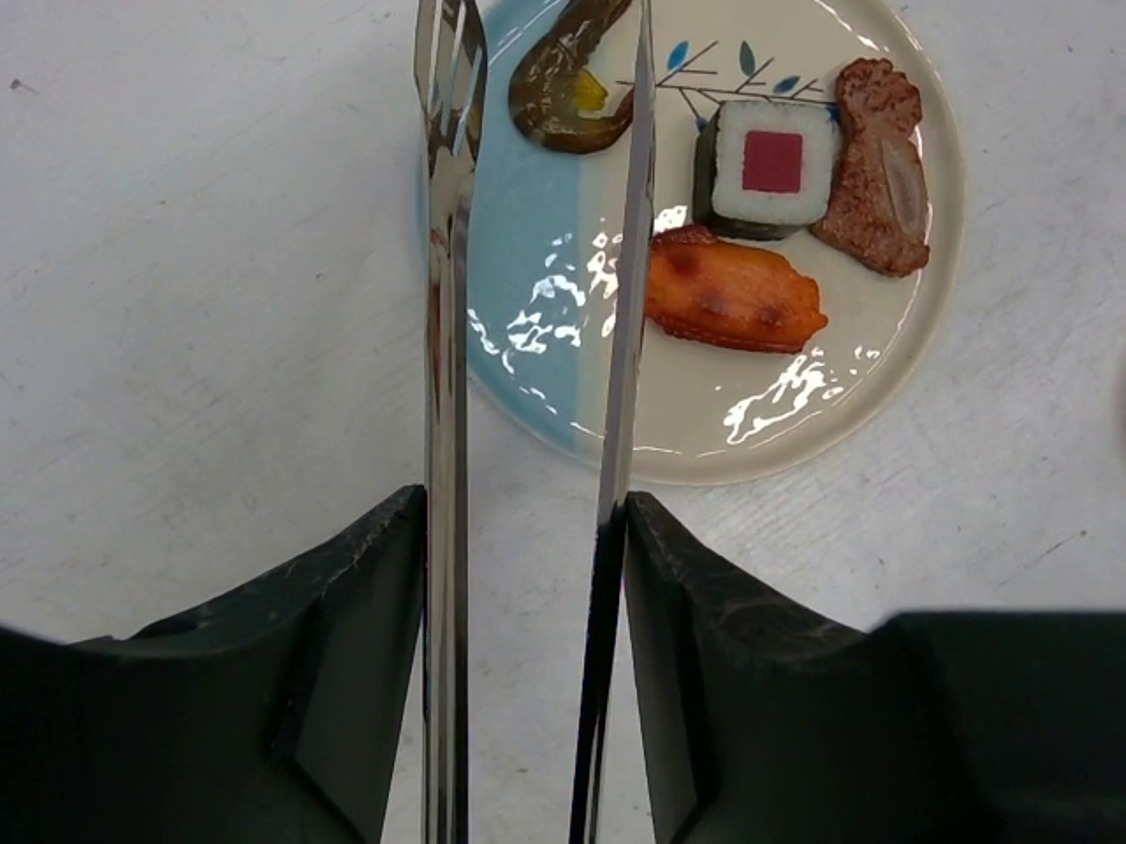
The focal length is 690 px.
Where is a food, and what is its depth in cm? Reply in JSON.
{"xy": [725, 294], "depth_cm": 24.3}
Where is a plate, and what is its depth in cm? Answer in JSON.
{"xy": [725, 417], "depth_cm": 26.7}
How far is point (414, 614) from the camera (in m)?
0.134
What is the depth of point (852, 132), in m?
0.255
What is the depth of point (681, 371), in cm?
26.5
